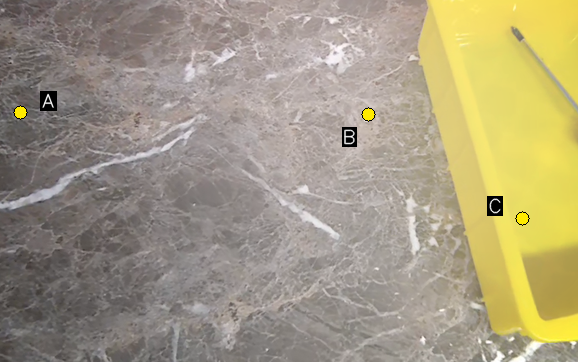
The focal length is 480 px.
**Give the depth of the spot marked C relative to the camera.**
0.329 metres

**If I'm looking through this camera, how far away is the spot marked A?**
0.384 metres

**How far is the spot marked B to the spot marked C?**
0.137 metres

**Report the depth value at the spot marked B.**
0.369 metres

